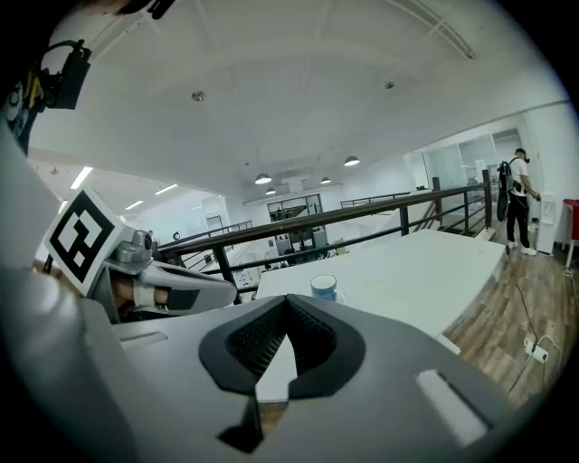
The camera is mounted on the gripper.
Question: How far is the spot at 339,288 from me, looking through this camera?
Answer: Approximately 467 mm.

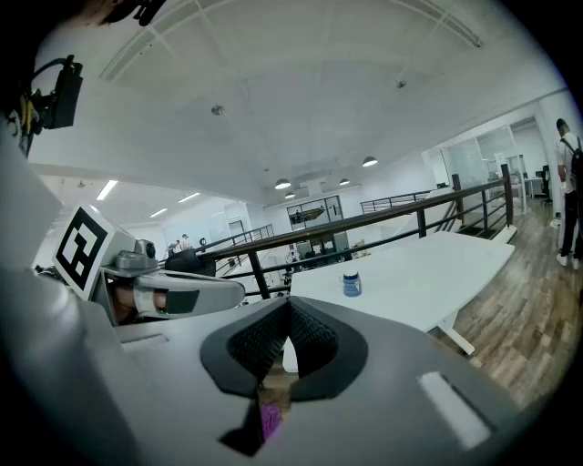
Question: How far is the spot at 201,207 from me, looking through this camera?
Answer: Approximately 5224 mm.

